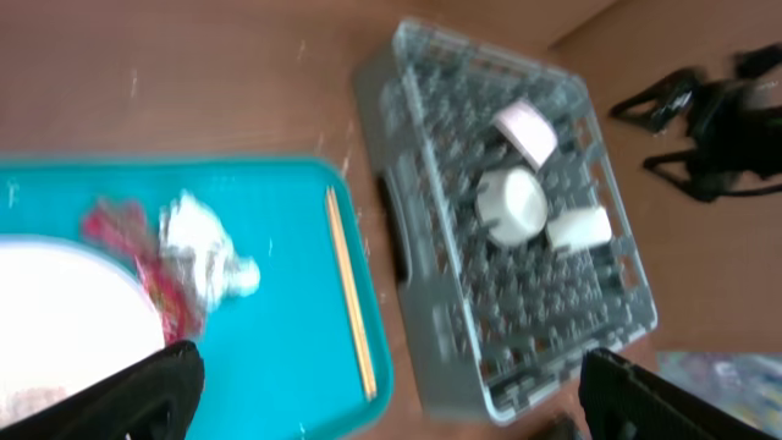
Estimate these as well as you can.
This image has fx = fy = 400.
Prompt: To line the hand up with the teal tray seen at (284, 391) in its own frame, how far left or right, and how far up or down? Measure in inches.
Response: left by 4.2 inches, then down by 9.9 inches

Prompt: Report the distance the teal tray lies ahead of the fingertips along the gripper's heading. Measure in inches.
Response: approximately 8.1 inches

